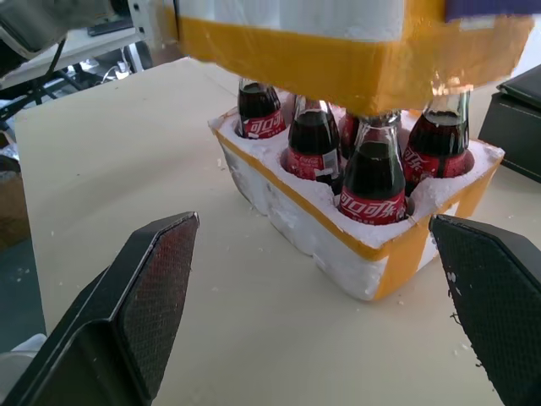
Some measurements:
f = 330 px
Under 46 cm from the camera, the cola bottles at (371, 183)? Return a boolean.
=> True
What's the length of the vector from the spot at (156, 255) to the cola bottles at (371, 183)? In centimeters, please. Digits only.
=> 18.9
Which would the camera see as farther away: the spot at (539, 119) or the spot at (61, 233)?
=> spot at (61, 233)
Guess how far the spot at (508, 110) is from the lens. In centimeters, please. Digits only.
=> 38.8
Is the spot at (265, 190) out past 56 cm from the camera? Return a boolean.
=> False
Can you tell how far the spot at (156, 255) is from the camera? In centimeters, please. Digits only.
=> 7.2
